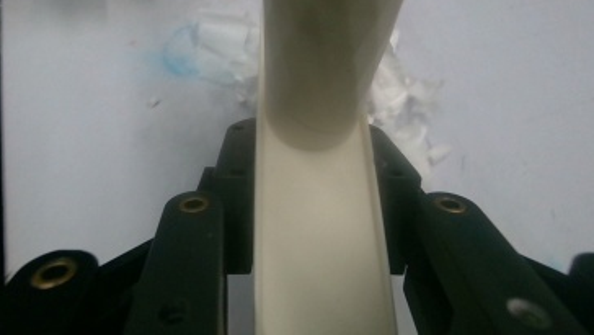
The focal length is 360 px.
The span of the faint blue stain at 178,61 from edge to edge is 1.9cm.
